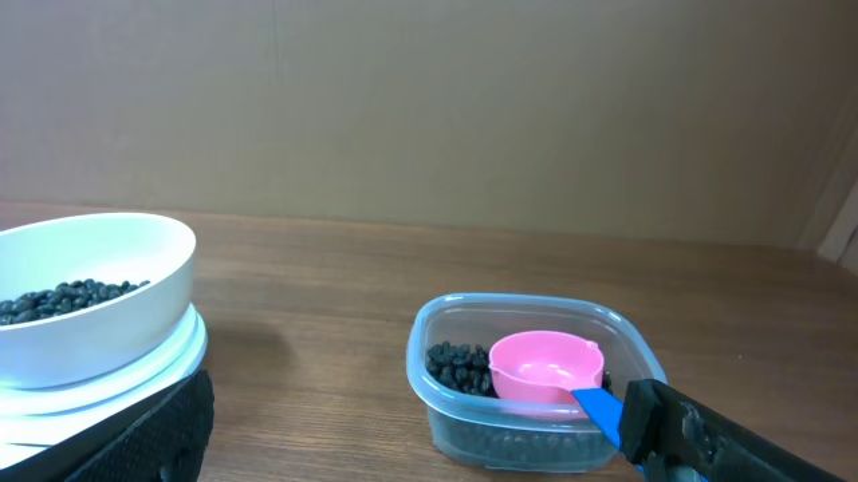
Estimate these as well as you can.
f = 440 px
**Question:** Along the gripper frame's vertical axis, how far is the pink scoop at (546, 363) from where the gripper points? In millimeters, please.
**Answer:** down: 138

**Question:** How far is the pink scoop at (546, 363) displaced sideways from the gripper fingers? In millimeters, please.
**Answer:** right: 86

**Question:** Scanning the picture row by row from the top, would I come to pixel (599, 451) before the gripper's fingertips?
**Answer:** no

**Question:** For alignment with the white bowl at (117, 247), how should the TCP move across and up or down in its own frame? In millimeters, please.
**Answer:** left: 270, then down: 91

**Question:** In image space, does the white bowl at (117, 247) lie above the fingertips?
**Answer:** yes

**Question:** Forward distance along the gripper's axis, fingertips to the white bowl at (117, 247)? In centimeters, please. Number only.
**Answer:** 26.6

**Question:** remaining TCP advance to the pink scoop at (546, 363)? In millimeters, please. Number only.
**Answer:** 175

